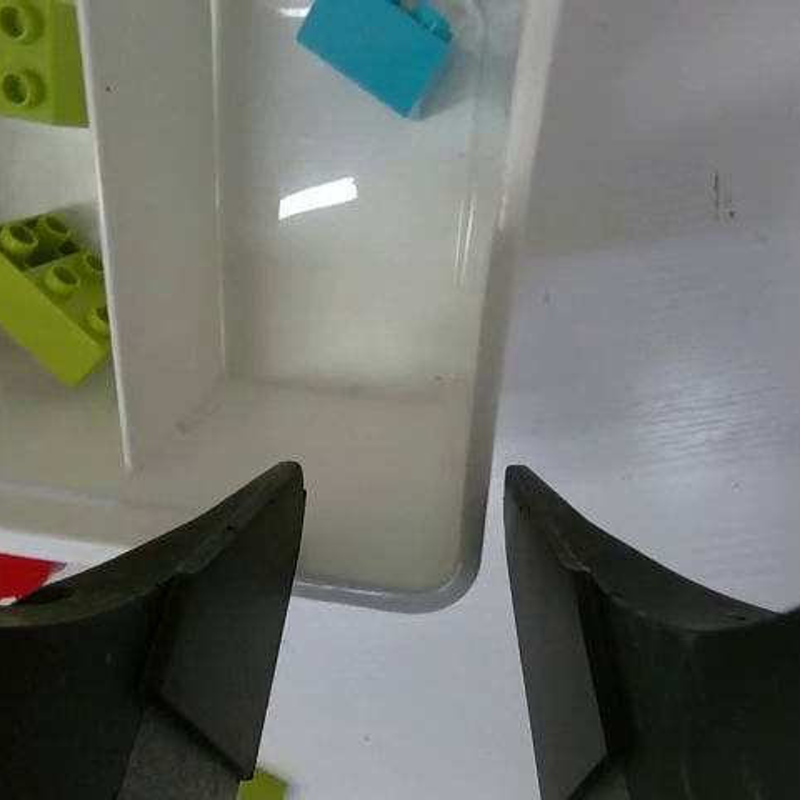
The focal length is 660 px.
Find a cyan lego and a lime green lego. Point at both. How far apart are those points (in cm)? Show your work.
Cyan lego: at (390, 45), depth ≈ 15.9 cm
Lime green lego: at (35, 282), depth ≈ 19.0 cm
Difference across the image ≈ 11.8 cm
Depth difference = 19.0 − 15.9 = 3.1 cm
Total distance = √(difference across the image² + depth difference²) = √(11.8² + 3.1²) = 12.2 cm
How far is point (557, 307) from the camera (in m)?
0.206
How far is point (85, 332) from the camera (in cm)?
19.0
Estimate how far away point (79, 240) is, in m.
0.212
